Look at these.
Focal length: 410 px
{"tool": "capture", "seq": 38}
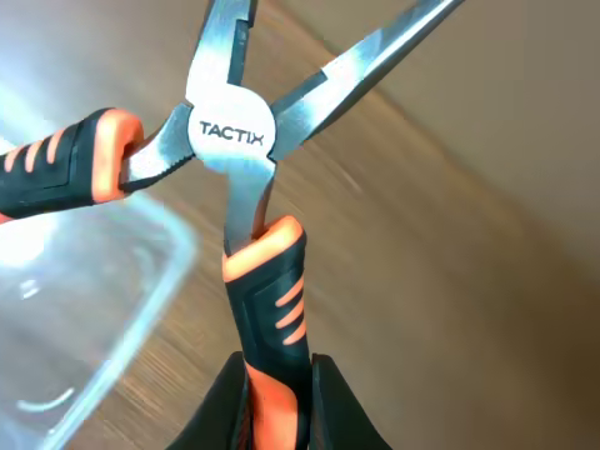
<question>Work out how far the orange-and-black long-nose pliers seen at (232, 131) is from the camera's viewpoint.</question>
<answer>7.4 cm.</answer>
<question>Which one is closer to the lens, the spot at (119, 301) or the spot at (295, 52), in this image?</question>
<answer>The spot at (119, 301).</answer>
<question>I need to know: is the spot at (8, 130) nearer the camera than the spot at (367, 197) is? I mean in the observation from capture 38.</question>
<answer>Yep.</answer>
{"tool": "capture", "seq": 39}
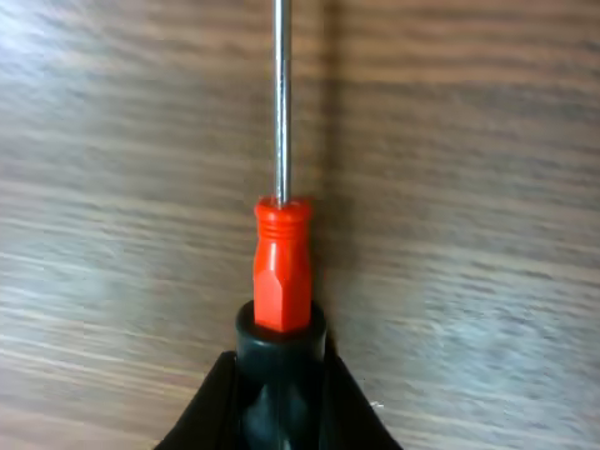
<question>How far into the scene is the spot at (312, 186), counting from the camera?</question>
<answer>8.1 cm.</answer>
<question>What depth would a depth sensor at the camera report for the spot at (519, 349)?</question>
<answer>9.2 cm.</answer>
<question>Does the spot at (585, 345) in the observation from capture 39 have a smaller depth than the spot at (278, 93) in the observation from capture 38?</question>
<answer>Yep.</answer>
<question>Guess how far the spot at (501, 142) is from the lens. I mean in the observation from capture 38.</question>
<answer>40.2 cm.</answer>
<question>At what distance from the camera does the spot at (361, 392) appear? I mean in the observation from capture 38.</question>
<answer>36.7 cm.</answer>
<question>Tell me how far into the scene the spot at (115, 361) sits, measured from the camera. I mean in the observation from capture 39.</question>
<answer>10.1 cm.</answer>
